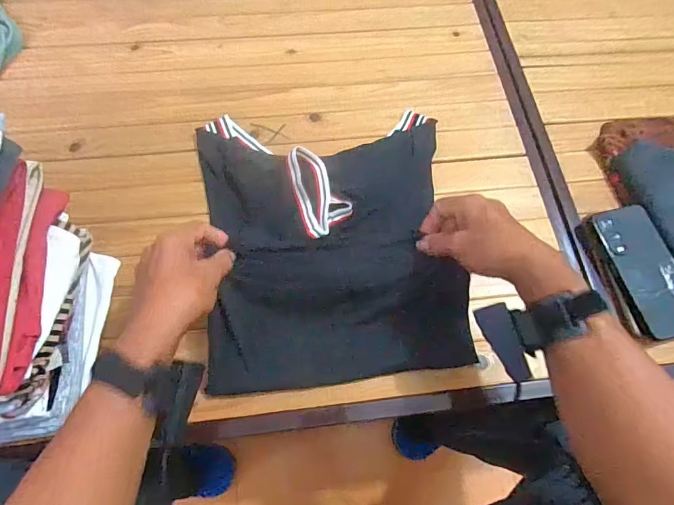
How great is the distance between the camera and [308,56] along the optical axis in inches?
25.52

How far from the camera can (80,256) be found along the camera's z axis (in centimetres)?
43.4

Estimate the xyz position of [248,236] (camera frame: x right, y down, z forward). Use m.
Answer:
(-0.107, -0.019, 0.504)

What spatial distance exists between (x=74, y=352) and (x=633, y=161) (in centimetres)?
72.3

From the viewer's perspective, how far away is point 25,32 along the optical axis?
0.635 m

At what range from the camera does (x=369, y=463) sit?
0.769m

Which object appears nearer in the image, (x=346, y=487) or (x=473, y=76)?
(x=473, y=76)

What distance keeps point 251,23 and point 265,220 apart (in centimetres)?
35.6

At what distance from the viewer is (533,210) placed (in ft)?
1.867

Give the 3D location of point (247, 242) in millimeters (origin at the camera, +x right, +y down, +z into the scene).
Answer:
(-106, -12, 497)

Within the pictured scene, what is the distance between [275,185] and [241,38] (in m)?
0.278

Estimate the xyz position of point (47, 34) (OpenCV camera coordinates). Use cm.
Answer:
(-44.6, -33.5, 63.9)

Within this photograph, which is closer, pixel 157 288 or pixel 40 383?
pixel 157 288

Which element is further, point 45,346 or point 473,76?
point 473,76

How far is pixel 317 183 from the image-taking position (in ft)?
1.739

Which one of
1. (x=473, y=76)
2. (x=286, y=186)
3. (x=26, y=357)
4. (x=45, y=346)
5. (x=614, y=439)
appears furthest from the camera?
(x=473, y=76)

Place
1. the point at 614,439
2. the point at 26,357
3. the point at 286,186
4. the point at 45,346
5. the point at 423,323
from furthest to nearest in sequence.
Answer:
1. the point at 286,186
2. the point at 423,323
3. the point at 45,346
4. the point at 26,357
5. the point at 614,439

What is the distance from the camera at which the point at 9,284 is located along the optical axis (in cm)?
34.0

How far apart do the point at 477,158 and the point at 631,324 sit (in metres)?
0.280

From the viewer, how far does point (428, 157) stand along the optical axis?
1.880 ft

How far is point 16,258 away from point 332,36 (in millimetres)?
534

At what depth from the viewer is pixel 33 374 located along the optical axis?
0.368 metres

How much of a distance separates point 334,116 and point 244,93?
142 mm
